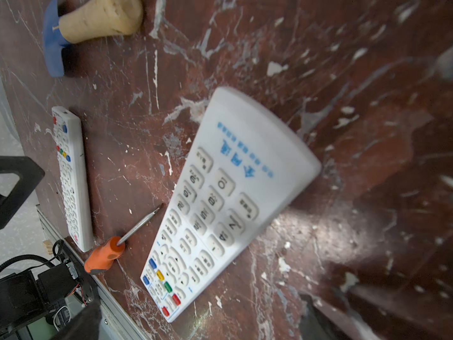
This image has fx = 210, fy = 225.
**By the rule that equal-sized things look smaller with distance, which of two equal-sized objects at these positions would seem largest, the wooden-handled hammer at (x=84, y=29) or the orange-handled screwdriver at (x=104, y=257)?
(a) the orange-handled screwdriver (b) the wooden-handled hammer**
b

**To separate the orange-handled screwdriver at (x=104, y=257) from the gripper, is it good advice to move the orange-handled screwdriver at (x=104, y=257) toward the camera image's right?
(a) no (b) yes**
a

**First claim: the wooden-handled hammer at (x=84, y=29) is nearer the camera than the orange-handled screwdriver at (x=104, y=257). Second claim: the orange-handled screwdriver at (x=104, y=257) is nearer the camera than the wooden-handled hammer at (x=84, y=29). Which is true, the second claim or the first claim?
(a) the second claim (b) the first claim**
b

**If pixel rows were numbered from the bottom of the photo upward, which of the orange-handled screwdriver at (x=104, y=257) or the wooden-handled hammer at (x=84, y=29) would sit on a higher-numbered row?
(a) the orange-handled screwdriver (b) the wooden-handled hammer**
b

